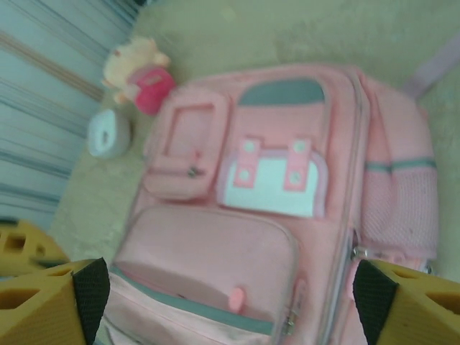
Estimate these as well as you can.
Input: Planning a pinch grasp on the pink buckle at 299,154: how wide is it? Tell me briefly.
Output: Something like 21 mm.
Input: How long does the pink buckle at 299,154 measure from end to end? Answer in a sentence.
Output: My estimate is 54 mm.
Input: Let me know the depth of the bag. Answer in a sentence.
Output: It's 283 mm away.
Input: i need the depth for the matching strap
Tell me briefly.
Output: Approximately 320 mm.
